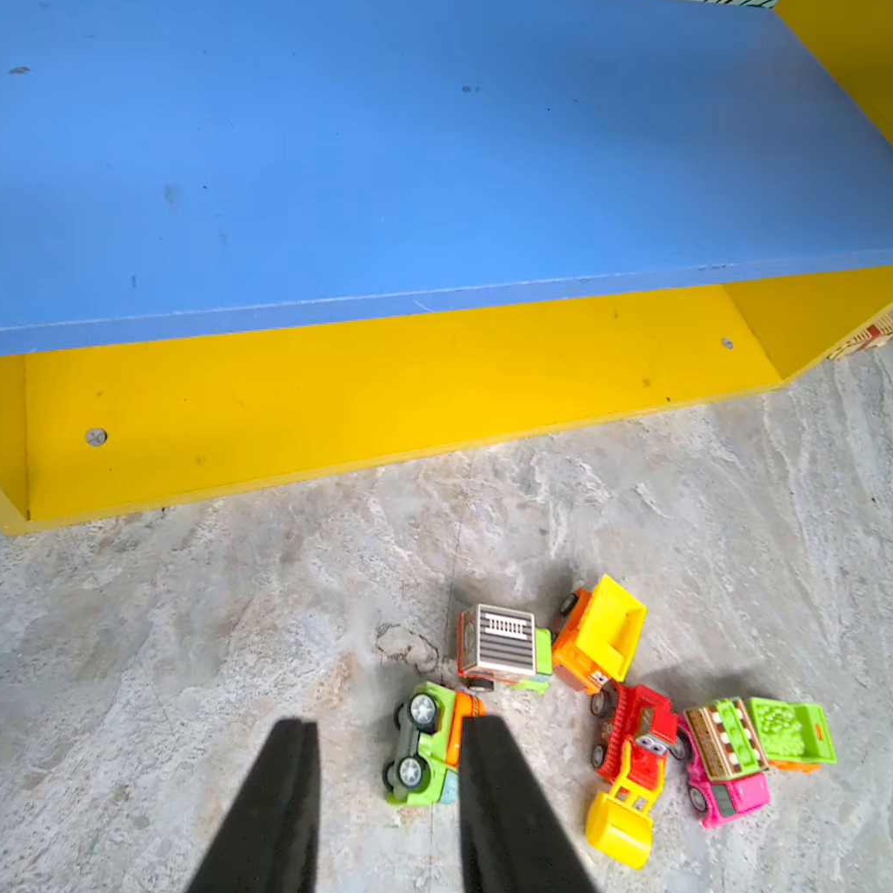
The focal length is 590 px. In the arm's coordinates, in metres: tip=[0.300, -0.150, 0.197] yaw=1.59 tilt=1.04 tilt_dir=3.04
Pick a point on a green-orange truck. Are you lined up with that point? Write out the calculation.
Green-orange truck: at (423, 743)
Going straight down, the gripper lands at: (296, 783)
Error right in the picture ≈ 0.050 m
Error up in the picture ≈ 0.013 m
Picture right, in the arm's axes = (cos(yaw), sin(yaw)) = (cos(1.59), sin(1.59)) = (-0.019, 1.000)
Picture up, in the arm's axes = (-sin(yaw), cos(yaw)) = (-1.000, -0.019)
Move = error right × picture right + error up × picture up = 0.050 × (-0.019, 1.000) + 0.013 × (-1.000, -0.019) = (-0.014, 0.050) m
Target = tip + move = (0.300, -0.150) + (-0.014, 0.050) = (0.286, -0.100) m
Distance to move = √((-0.014)² + 0.050²) = 0.052 m
Lined up (within 0.02 m)? 0.052 ≥ 0.02, so no
